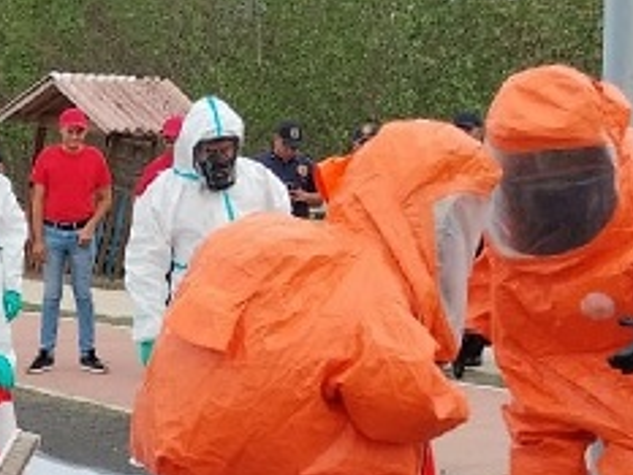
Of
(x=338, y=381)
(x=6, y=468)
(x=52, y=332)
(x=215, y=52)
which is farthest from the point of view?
(x=215, y=52)

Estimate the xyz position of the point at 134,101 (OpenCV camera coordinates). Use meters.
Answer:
(-2.24, -1.67, 21.02)

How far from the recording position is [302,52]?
21.0m

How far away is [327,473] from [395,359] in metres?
0.35

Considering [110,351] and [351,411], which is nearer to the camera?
[351,411]

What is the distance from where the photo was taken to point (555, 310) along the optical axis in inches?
219

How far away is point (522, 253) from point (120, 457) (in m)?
4.62

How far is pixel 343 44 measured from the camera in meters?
20.6

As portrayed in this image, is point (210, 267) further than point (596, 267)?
No

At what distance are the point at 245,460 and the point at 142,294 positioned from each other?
3081 millimetres

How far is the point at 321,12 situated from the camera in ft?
68.8

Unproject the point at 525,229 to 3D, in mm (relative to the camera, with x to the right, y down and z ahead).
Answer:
(661, -25, 5340)

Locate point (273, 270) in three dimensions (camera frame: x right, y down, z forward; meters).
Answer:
(-0.11, 0.08, 4.15)

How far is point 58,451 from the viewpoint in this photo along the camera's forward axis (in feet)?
31.9

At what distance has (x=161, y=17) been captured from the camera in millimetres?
23141

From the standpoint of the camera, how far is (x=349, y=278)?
13.7ft

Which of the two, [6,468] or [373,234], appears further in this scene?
[6,468]

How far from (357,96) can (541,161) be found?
1563 centimetres

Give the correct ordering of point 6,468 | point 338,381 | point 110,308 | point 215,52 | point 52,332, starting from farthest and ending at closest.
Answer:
point 215,52 > point 110,308 > point 52,332 > point 6,468 > point 338,381

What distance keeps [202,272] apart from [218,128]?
293cm

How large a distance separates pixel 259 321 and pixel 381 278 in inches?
13.2

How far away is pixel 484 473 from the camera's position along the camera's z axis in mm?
8900

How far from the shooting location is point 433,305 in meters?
4.33
